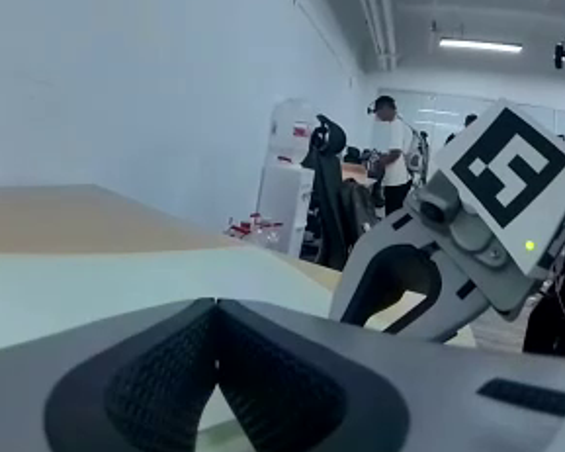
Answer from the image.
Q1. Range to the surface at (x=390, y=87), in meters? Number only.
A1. 5.18

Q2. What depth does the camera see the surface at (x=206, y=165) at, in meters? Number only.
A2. 1.48

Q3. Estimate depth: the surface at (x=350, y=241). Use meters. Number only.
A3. 1.50

